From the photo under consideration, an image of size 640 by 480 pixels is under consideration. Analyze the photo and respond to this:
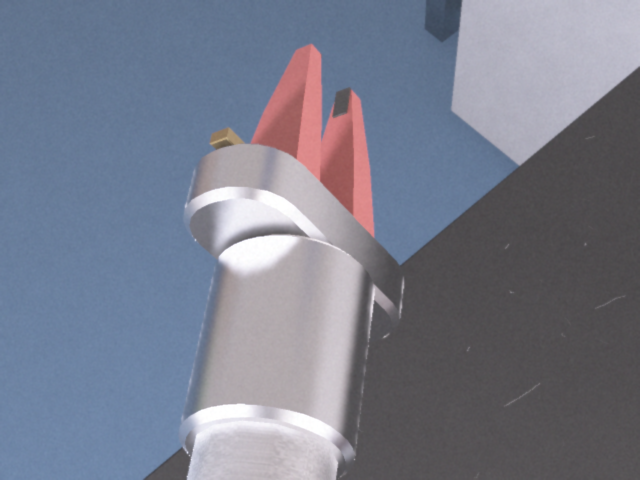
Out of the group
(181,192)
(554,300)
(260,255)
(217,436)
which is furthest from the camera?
(181,192)

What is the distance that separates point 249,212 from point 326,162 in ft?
0.299

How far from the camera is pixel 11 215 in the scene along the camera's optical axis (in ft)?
5.887

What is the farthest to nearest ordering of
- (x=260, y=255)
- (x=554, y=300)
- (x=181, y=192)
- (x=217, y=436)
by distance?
1. (x=181, y=192)
2. (x=554, y=300)
3. (x=260, y=255)
4. (x=217, y=436)

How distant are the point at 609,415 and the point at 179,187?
1.155 meters

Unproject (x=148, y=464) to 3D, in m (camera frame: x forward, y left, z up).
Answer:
(1.585, 0.228, -0.299)

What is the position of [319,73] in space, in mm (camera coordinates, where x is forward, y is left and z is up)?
(519, 0, 73)

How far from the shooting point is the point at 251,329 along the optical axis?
1.389 ft

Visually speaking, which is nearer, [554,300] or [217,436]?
[217,436]

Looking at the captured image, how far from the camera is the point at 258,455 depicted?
40.0 centimetres

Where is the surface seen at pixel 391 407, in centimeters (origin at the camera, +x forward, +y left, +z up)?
(74.9, -4.5, -10.5)

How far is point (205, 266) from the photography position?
1.738m

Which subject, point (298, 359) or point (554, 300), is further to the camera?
point (554, 300)

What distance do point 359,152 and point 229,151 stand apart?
92mm

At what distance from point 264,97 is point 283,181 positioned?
146.7cm

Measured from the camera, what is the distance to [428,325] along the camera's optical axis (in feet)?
2.551

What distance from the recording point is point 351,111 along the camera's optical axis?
53.6 cm

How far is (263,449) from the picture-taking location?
0.401m

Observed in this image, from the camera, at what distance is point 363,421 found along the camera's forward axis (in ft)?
2.444

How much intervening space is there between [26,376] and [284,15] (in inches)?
29.02

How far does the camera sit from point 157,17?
6.516 feet

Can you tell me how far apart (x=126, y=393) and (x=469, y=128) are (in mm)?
664
